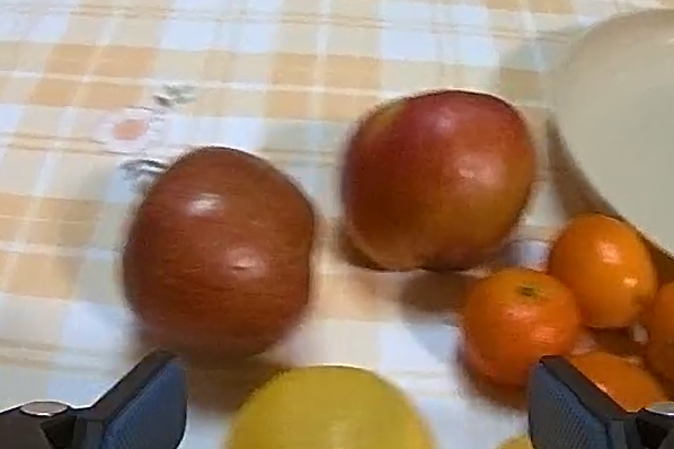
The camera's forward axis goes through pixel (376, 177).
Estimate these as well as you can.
> Identify the red apple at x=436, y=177 and give its position relative to the camera as x, y, z in cm, using the axes x right, y down, z forward.
(2.6, 0.3, 26.1)
